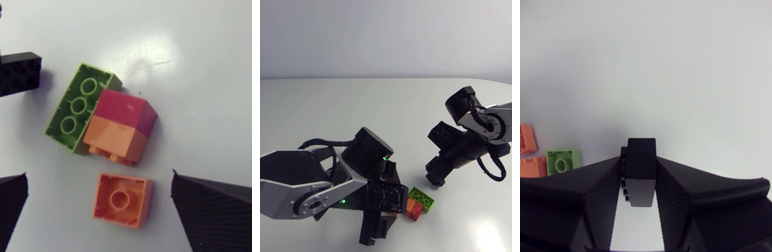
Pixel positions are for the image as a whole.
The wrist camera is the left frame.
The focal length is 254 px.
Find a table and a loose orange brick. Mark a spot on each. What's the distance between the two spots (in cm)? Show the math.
Table: at (221, 22), depth ≈ 17.4 cm
Loose orange brick: at (122, 201), depth ≈ 15.5 cm
Gap across the image ≈ 15.2 cm
Depth gap = 17.4 - 15.5 = 1.9 cm
Straight-line distance = sqrt(gap across the image^2 + depth gap^2) = sqrt(15.2^2 + 1.9^2) = 15.3 cm
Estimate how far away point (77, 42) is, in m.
0.230
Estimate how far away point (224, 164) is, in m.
0.148
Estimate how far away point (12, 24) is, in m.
0.288
